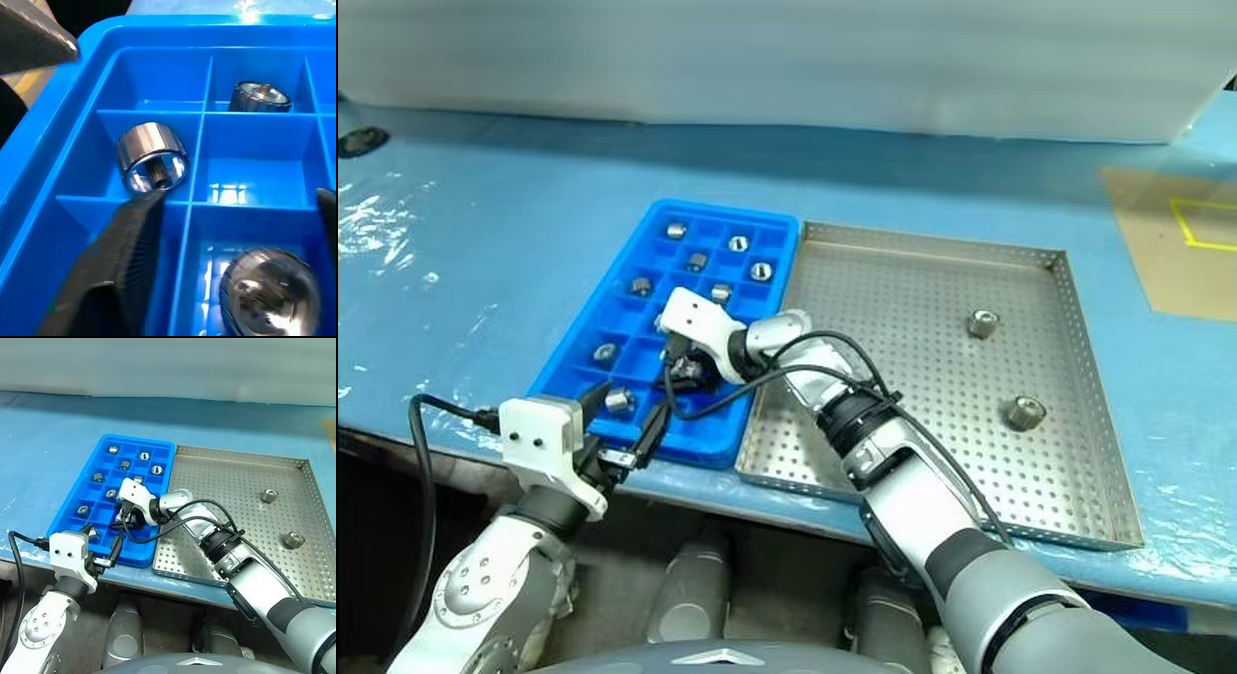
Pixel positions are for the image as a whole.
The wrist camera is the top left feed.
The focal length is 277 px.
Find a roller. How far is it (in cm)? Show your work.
Position in the image: (268, 290)
Edge pixels: (219, 291), (319, 291)
Size in the image = 319 − 219 = 100 px
Actual size ≈ 3.5 cm
Depth = focal length × actual size ÷ size in the image = 277 × 3.5 ÷ 100 = 9.7 cm
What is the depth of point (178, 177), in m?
0.142
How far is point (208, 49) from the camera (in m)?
0.155
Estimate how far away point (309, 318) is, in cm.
9.2
